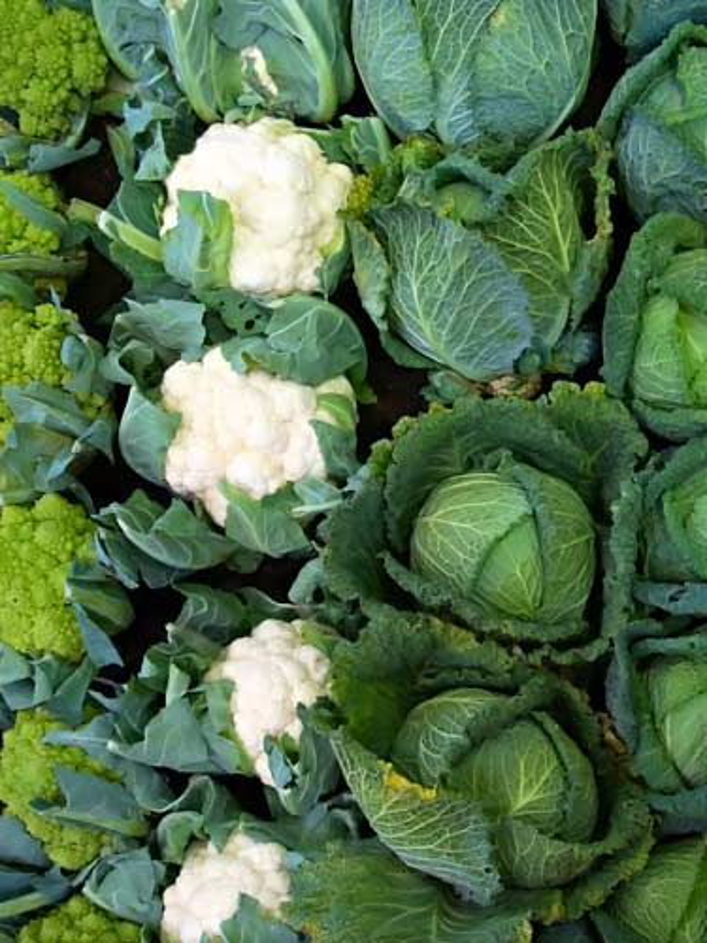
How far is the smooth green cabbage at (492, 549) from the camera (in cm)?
153.4
